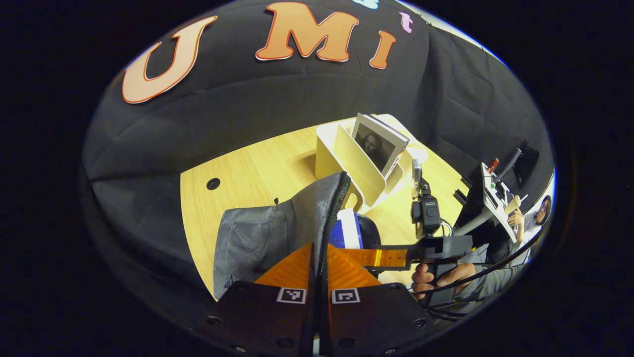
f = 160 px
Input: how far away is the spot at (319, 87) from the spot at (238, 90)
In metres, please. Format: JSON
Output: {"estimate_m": 0.322}
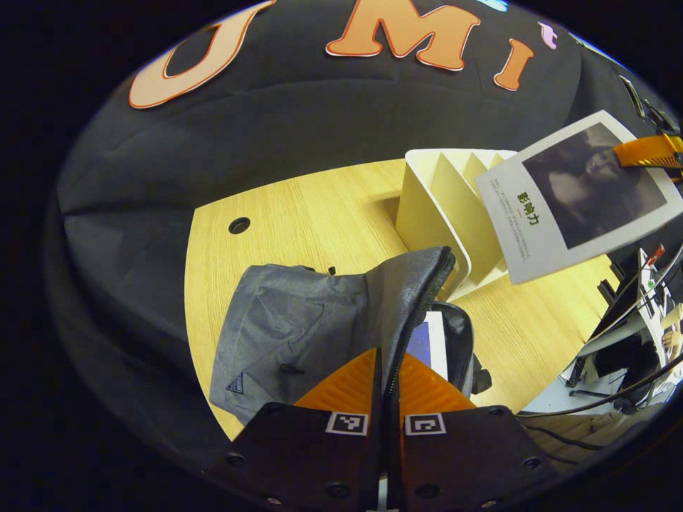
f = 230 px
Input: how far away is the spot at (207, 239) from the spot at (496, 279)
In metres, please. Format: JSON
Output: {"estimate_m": 0.676}
